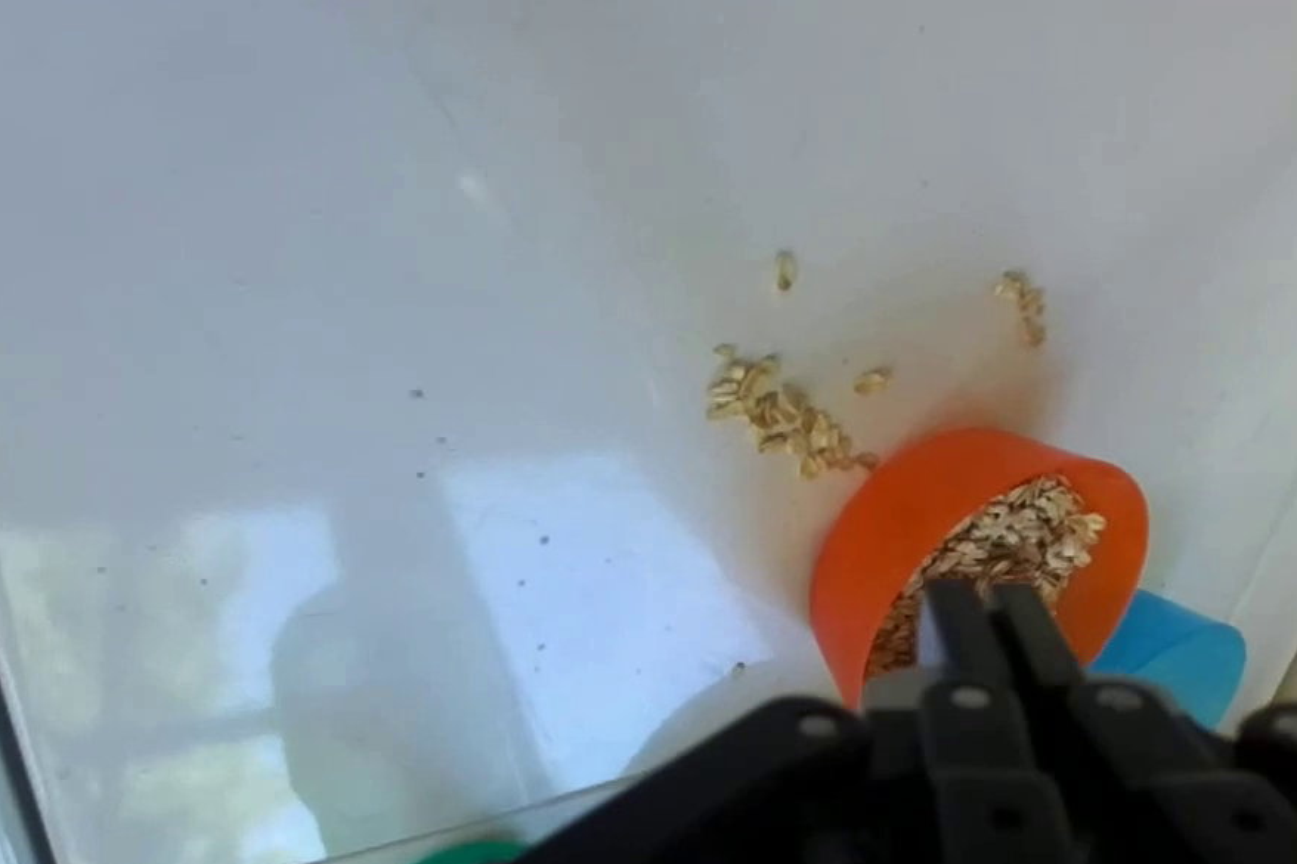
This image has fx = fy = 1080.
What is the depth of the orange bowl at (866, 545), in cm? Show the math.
Physical size ≈ 11.4 cm
Opposite edges: (810, 582), (1147, 522)
Size in pixels = √((1147 - 810)² + (582 - 522)²) = 342 px
Depth = focal length × physical size / size in pixels = 1080 × 11.4 / 342 = 36.0 cm
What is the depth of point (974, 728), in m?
0.12
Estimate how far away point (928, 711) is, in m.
0.12
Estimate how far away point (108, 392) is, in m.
0.22
